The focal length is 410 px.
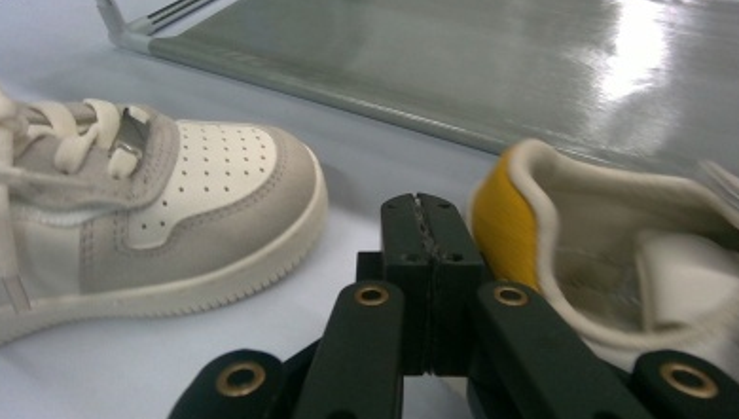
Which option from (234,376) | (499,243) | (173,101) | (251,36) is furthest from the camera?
(251,36)

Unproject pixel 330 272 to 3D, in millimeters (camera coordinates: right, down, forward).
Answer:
(-14, 23, 156)

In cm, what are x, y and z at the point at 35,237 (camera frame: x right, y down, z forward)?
(-8.7, 0.7, 10.9)

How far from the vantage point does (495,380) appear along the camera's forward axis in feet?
0.212

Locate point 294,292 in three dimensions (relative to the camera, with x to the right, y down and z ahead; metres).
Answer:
(-0.027, 0.030, 0.150)

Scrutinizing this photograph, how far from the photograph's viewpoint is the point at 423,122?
0.677 feet

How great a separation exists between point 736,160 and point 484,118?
118 millimetres

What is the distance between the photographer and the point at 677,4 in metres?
0.295

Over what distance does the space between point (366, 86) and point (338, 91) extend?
0.020 meters

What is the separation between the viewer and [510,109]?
0.717ft

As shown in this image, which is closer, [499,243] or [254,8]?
[499,243]

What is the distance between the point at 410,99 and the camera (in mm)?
226

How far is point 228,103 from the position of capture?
23.0 centimetres

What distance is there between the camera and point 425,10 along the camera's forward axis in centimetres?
29.6

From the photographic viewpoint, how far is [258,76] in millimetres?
239

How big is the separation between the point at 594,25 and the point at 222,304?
29.2 cm

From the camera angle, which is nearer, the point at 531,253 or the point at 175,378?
the point at 531,253

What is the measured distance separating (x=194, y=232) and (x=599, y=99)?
0.215 m

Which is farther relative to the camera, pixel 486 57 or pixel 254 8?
pixel 254 8

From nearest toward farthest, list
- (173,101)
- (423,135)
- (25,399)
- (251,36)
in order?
1. (25,399)
2. (423,135)
3. (173,101)
4. (251,36)

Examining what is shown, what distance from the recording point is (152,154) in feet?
0.427

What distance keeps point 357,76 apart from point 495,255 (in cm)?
18.7

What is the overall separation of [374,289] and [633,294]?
0.108m
